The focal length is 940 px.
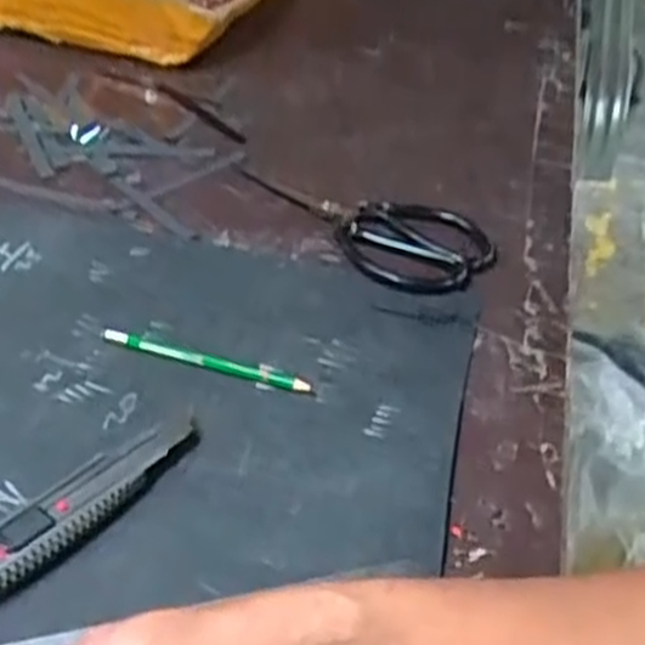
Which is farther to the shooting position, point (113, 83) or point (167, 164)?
point (113, 83)

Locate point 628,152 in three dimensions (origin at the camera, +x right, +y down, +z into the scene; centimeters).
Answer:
(84.1, -46.7, 266.6)

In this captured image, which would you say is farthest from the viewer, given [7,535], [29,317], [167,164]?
[167,164]

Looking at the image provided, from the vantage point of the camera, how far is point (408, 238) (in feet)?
2.378

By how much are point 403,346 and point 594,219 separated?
1.851 m

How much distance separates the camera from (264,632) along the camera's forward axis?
0.341 m

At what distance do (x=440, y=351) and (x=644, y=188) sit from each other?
81.47 inches

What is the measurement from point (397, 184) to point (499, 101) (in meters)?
0.204

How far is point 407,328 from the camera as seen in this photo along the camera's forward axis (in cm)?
63.5

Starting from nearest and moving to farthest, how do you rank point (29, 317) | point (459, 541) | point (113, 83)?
point (459, 541), point (29, 317), point (113, 83)

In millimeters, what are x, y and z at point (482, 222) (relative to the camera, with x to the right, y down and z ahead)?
(130, -80, 776)

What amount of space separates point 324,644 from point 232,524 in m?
0.152

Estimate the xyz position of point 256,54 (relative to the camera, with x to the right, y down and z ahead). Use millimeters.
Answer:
(-71, -287, 1019)

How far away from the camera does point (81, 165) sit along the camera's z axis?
782 millimetres

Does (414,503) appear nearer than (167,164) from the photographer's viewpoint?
Yes

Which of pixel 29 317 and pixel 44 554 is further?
pixel 29 317

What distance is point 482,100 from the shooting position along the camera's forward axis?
1.032 m

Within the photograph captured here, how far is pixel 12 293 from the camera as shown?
2.102ft

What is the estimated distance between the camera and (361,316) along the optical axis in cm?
63.6

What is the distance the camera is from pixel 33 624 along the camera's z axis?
427 mm

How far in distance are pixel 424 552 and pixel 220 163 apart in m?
0.438

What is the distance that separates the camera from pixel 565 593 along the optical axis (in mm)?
360

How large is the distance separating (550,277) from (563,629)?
0.379 m
